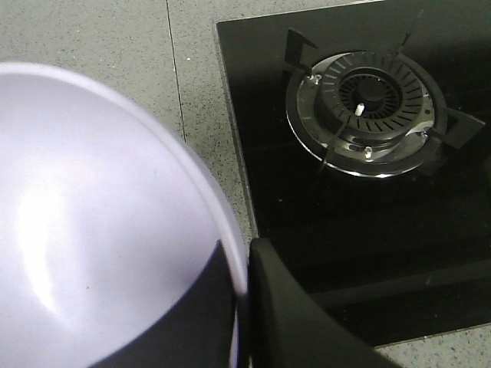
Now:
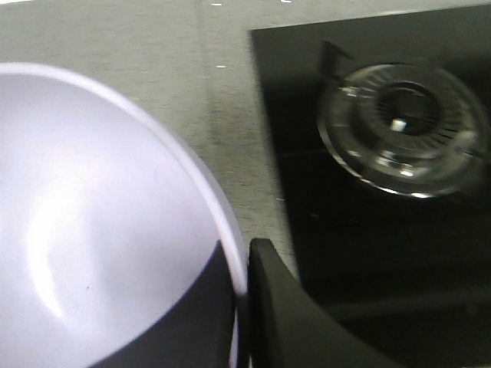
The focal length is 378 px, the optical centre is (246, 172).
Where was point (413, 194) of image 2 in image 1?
[375, 175]
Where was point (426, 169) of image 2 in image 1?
[388, 151]
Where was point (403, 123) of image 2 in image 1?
[366, 108]
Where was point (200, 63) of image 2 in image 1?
[168, 56]
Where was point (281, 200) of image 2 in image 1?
[247, 187]
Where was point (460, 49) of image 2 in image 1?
[420, 35]
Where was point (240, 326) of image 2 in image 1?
on the gripper
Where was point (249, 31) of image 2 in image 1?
[217, 24]
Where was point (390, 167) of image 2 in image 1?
[352, 151]
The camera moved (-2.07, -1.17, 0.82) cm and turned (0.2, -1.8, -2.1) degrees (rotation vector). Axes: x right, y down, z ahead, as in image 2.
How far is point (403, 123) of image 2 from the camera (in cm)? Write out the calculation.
Same point in image 1: (366, 108)
Lens distortion: small
With the camera's turn undone = (366, 108) rotated by (-0.2, 1.8, 2.1) degrees = (381, 113)
Parallax in x = 381 - 403 = -22 px
Pixels from centre = 381 - 246 = 135 px
Depth = (focal length × move right - pixels from centre × move ahead) / parallax = (378 × (-2.07) - 135 × 0.82) / (-22) = (-782.46 - 110.7) / (-22) = -893.16 / (-22) = 40.6 cm
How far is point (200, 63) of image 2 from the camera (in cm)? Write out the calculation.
Same point in image 1: (168, 56)
Lens distortion: small
With the camera's turn undone = (168, 56) rotated by (-0.2, 1.8, 2.1) degrees = (185, 56)
Parallax in x = 185 - 200 = -15 px
Pixels from centre = 185 - 246 = -61 px
Depth = (focal length × move right - pixels from centre × move ahead) / parallax = (378 × (-2.07) - (-61) × 0.82) / (-15) = (-782.46 - (-50.02)) / (-15) = -732.44 / (-15) = 48.8 cm
